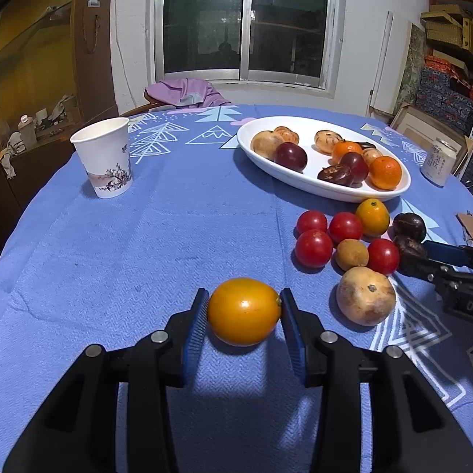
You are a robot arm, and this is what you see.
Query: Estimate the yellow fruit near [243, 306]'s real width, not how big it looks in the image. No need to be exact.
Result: 0.03 metres
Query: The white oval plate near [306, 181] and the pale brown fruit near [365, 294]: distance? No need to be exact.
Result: 0.12 metres
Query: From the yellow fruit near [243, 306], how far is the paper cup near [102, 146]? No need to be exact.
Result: 0.21 metres
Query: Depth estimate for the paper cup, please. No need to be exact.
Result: 0.18 metres
